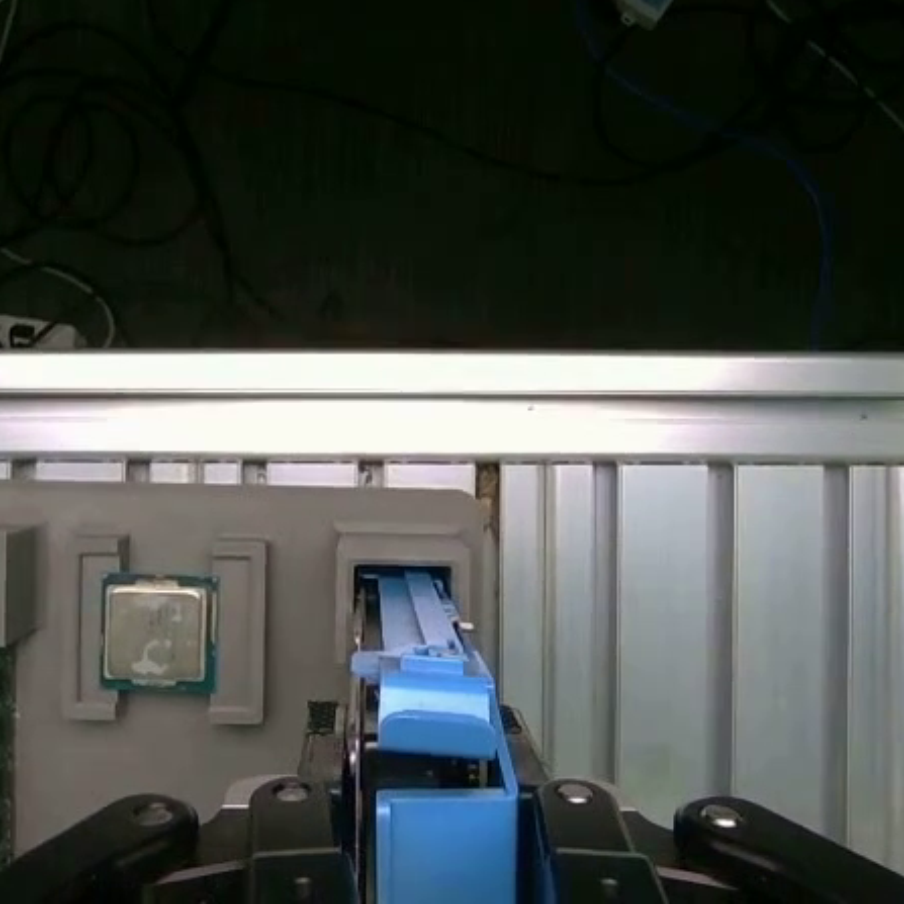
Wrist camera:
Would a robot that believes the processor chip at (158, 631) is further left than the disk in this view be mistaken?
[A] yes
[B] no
[B]
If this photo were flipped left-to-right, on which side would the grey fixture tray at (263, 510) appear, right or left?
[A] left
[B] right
[B]
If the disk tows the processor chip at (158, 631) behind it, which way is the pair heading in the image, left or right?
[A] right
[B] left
[A]
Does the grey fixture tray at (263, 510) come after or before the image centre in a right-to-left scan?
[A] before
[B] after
[B]
